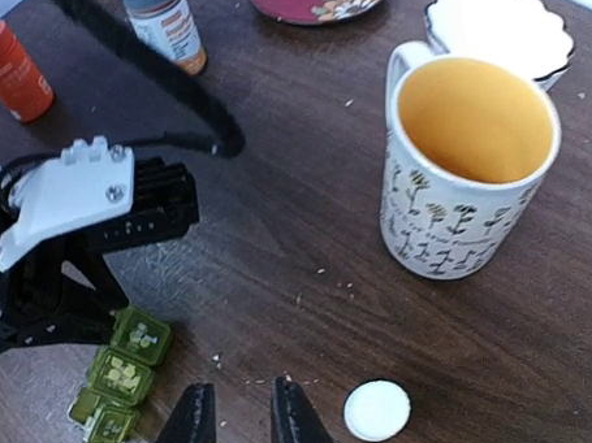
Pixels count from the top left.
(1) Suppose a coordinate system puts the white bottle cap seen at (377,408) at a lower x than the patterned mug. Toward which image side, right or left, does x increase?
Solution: right
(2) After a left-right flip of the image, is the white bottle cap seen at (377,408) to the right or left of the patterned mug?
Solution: right
